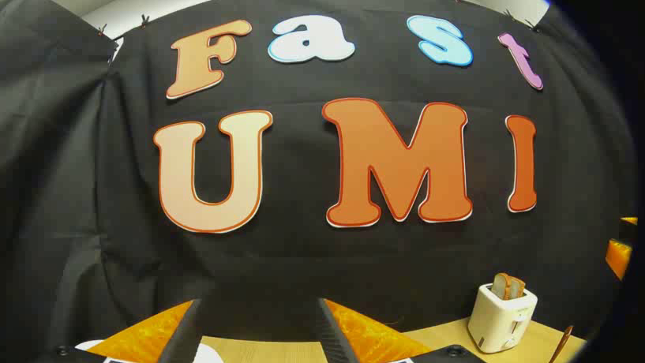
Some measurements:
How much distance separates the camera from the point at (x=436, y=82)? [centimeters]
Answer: 55.5 centimeters.
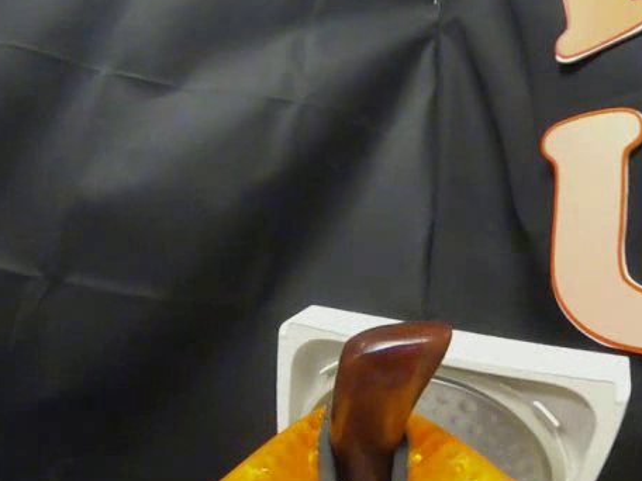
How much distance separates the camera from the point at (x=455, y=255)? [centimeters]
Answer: 70.9 centimeters.
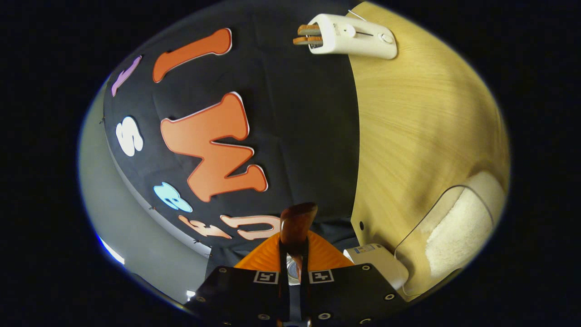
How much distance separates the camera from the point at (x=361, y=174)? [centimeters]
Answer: 57.2 centimeters.
